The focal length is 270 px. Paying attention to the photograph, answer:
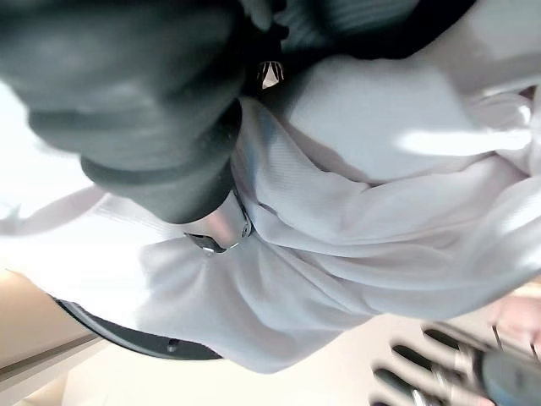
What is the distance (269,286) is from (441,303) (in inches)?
2.67

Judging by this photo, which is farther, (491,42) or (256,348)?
(256,348)

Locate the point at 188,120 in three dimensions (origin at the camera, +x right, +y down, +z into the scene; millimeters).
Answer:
(-16, -22, 62)

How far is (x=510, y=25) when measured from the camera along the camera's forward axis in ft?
0.28

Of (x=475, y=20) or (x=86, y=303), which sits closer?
(x=475, y=20)

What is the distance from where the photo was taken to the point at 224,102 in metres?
0.07

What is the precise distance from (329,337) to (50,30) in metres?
0.14

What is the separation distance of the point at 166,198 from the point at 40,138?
3.3 cm

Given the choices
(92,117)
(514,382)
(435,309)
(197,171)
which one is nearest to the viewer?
(92,117)

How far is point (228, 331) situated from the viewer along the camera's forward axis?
0.12 m

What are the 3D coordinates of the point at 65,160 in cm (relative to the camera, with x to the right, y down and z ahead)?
(-6.9, -2.0, 9.7)

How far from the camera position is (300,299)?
0.370 feet

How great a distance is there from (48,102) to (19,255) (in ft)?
0.33

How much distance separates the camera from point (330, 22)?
4.02 inches

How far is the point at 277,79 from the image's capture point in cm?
11.3

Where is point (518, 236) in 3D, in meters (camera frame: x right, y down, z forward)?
(0.093, 0.007, 0.096)

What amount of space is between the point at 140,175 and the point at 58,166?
0.152 ft

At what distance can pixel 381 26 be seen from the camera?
0.10 metres

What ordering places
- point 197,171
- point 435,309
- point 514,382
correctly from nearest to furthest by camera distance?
point 197,171 → point 435,309 → point 514,382

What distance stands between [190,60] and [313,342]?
0.12 metres

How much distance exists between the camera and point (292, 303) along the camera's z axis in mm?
114

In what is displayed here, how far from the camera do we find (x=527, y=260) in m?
0.10

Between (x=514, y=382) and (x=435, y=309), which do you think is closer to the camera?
(x=435, y=309)
